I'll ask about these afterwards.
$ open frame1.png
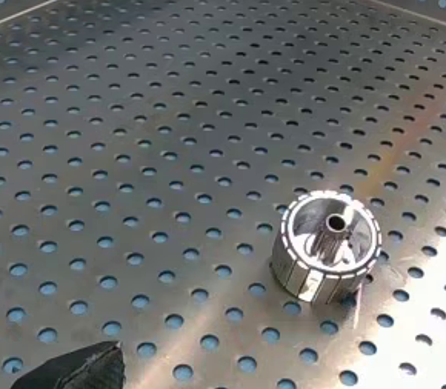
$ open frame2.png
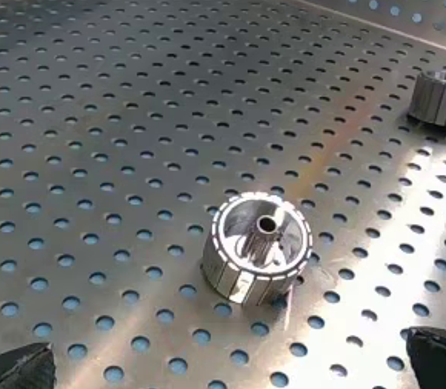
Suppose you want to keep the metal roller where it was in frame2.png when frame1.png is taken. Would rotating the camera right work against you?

no

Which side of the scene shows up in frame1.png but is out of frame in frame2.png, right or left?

left

